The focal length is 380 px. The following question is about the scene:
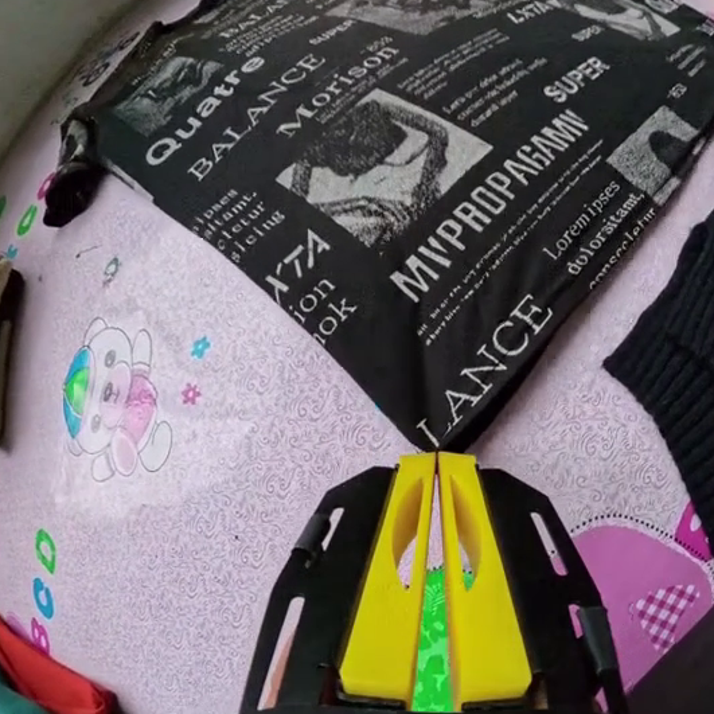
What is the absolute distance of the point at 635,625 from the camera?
0.135 metres

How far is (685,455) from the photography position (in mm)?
152

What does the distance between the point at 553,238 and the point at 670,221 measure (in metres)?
0.088

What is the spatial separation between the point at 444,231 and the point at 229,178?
17.3 cm

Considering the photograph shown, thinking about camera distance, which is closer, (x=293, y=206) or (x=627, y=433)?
(x=627, y=433)

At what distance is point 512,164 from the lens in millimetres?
226

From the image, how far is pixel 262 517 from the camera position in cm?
21.3

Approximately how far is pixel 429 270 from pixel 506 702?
209mm

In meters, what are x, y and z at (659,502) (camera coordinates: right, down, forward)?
(0.165, 0.070, 0.152)

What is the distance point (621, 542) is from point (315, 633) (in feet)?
0.601

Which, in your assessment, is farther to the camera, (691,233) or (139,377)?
(139,377)

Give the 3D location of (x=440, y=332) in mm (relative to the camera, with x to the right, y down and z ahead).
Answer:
(45, -14, 208)

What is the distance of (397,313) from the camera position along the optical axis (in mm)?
217

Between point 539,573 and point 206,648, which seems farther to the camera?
point 206,648

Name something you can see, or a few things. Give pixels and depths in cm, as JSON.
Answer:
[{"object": "pink patterned bed sheet", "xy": [218, 508], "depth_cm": 22.4}, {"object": "black printed short sleeve", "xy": [405, 143], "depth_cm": 25.0}]

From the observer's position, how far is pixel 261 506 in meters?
0.215

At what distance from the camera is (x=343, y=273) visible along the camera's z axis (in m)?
0.233

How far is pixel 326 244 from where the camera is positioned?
0.242m
